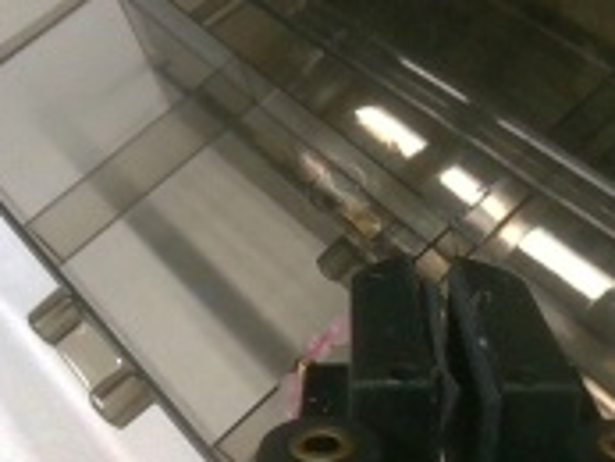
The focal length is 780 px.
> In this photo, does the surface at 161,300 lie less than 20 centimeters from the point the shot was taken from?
Nope.
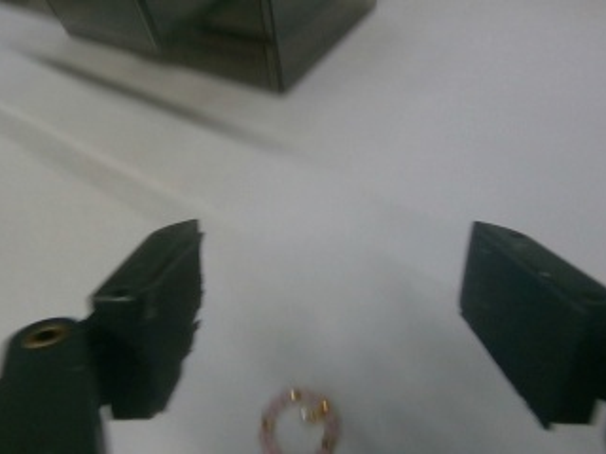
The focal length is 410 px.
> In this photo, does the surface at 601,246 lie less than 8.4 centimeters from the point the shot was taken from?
Nope.
